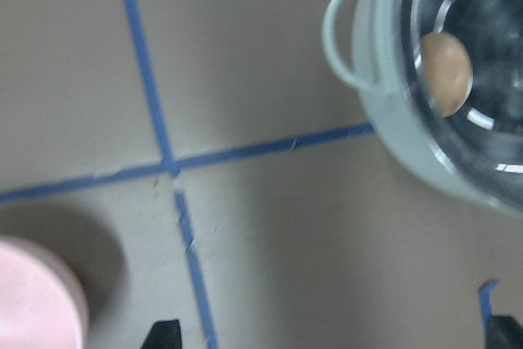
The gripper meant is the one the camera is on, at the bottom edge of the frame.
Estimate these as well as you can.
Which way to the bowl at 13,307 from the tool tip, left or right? Left.
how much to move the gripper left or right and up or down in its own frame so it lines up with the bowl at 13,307 Left: 244 millimeters and down: 99 millimeters.
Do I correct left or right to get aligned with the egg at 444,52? Right.
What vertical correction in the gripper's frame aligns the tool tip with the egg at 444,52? Up: 108 millimeters.
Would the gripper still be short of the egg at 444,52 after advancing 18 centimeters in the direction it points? Yes.
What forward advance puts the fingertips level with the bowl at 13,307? 250 millimeters.
